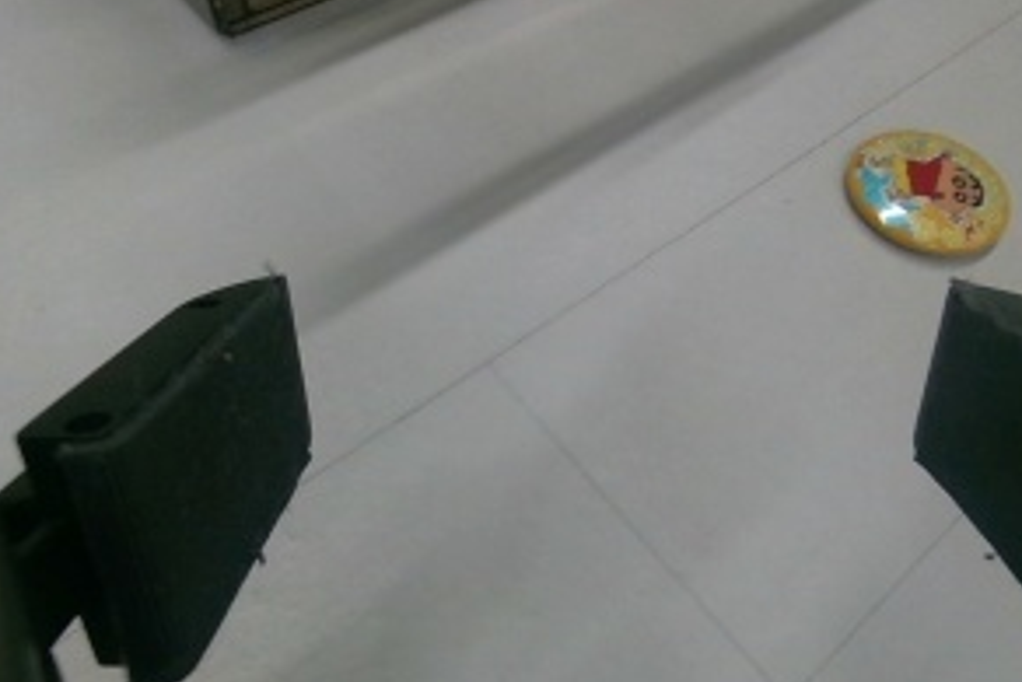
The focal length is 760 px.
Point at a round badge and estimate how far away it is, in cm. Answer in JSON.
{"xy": [925, 190], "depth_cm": 20.1}
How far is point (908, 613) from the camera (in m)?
0.15
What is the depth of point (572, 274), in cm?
18.4
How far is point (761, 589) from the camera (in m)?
0.15
